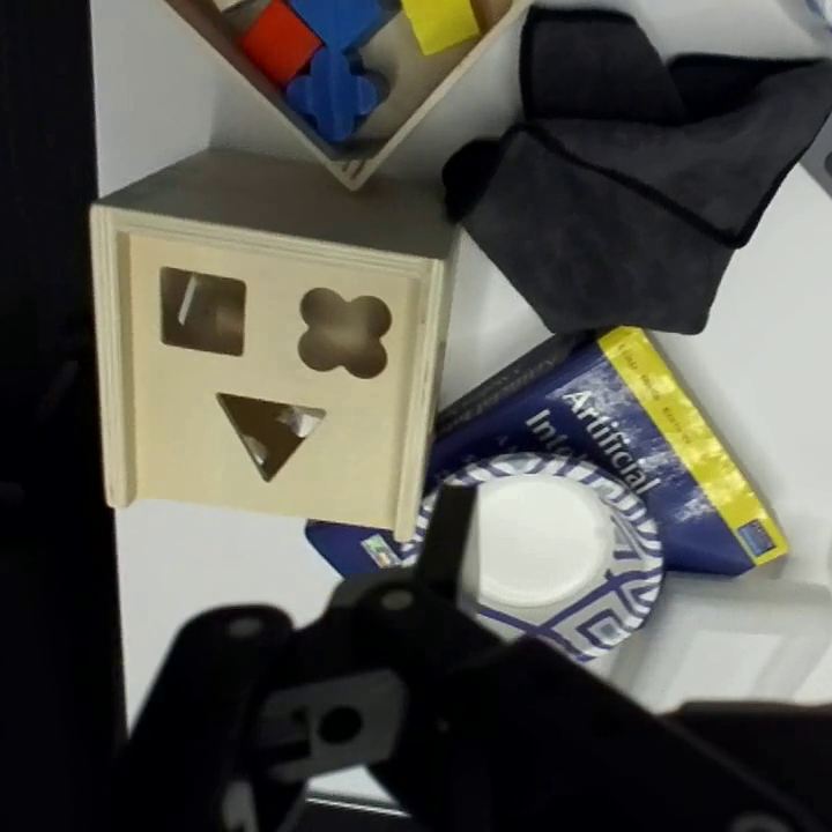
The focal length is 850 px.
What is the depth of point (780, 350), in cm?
50.9
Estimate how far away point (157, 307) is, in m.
0.36
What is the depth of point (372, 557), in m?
0.51
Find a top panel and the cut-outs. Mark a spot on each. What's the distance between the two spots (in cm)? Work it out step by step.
Top panel: at (272, 373), depth ≈ 37.4 cm
Cut-outs: at (203, 313), depth ≈ 39.9 cm
Difference in the image plane ≈ 5.0 cm
Depth difference = 39.9 − 37.4 = 2.5 cm
Distance = √(difference in the image plane² + depth difference²) = √(5.0² + 2.5²) = 5.6 cm
